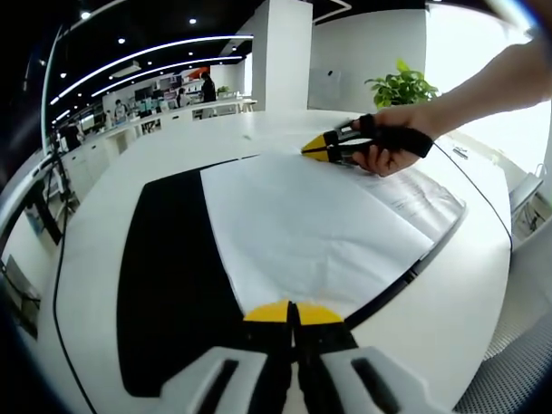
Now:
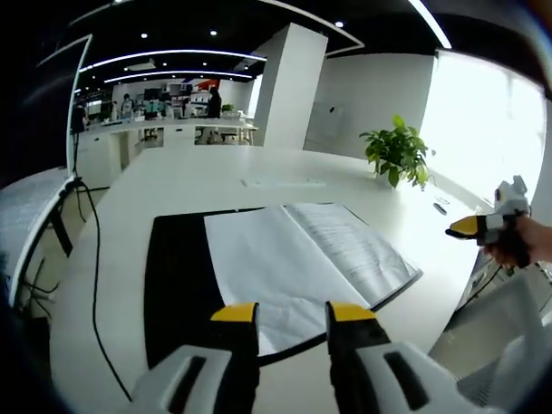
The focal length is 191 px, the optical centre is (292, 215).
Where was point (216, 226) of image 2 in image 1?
[214, 176]
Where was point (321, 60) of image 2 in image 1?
[309, 27]
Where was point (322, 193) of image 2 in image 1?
hidden
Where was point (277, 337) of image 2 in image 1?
hidden
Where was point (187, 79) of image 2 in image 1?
[175, 72]
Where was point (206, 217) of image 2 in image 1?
[202, 171]
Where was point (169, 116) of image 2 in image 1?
[164, 108]
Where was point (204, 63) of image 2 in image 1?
[190, 53]
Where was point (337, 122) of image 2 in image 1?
[338, 85]
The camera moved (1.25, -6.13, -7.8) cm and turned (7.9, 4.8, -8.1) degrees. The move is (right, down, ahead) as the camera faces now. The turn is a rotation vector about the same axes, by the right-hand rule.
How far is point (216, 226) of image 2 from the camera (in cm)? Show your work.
In image 1: (214, 176)
Lens distortion: too large to triangulate
Estimated depth ≈ 35.0 cm
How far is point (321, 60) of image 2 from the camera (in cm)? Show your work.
In image 1: (309, 27)
Lens distortion: too large to triangulate
Estimated depth ≈ 233.0 cm
